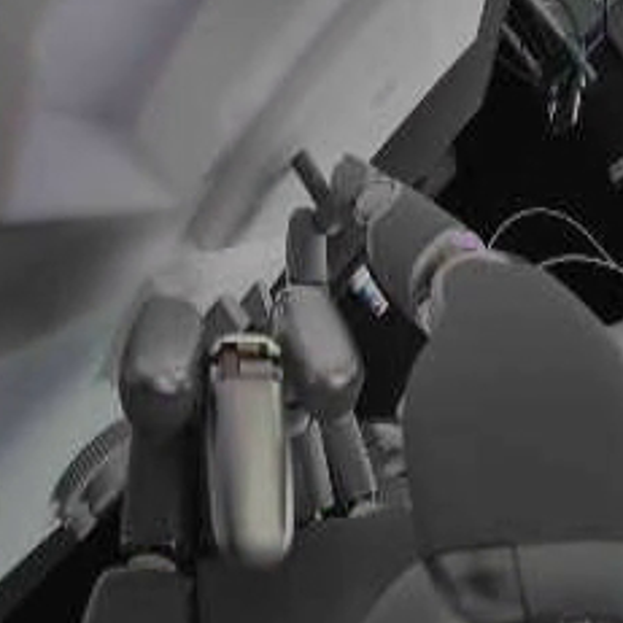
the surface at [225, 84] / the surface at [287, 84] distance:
2.4 cm
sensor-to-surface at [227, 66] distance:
7.5 cm
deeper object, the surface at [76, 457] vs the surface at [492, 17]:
The surface at [492, 17]
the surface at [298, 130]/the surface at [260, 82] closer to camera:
The surface at [260, 82]
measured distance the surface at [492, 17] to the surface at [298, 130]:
18.6 cm
